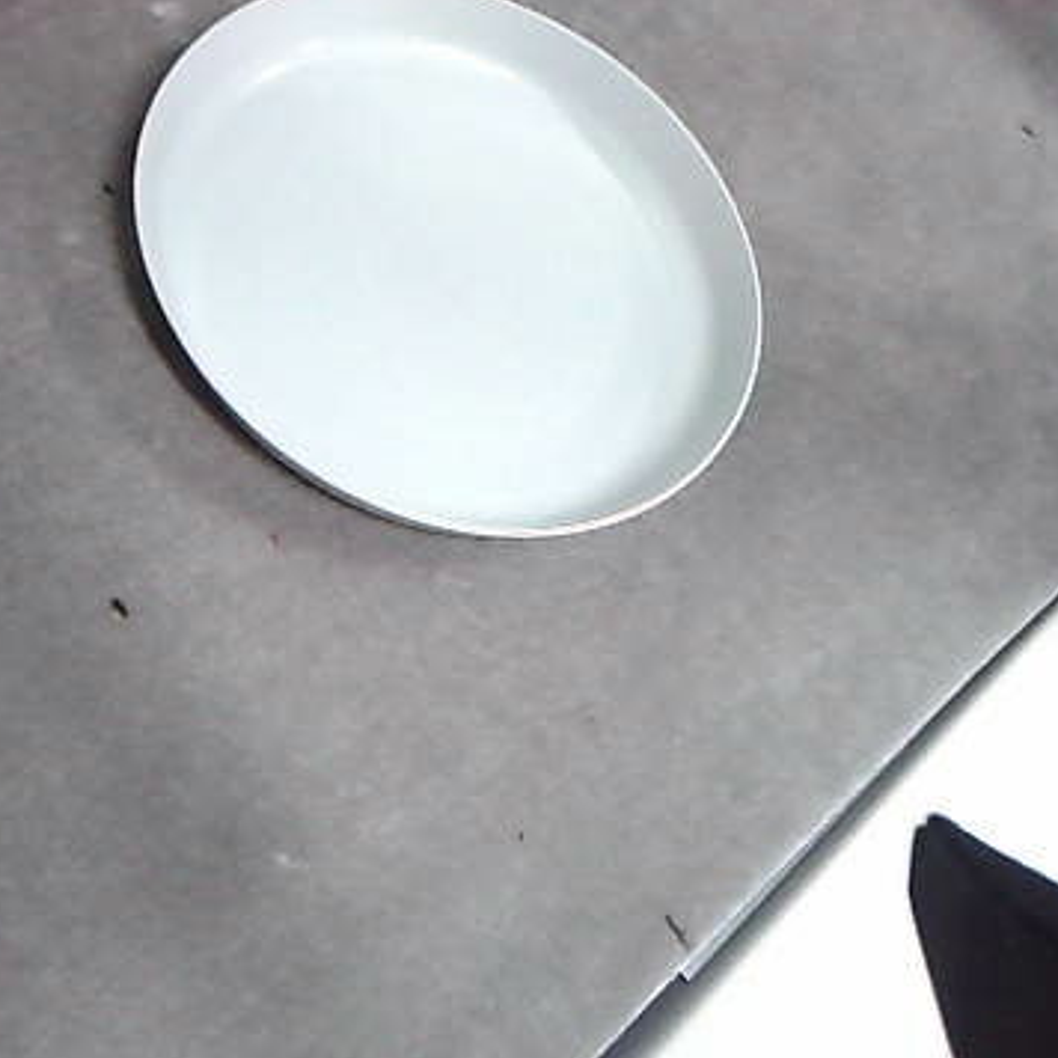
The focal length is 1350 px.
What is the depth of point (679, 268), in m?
0.422
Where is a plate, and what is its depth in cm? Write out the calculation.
Location: (447, 251)
Edges: (213, 25), (680, 491)
Span in the image = √((680 − 213)² + (491 − 25)²) = 660 px
Physical span ≈ 18.8 cm
Depth = focal length × physical span ÷ span in the image = 1350 × 18.8 ÷ 660 = 38.5 cm
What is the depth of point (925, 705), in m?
0.395
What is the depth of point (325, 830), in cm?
32.1
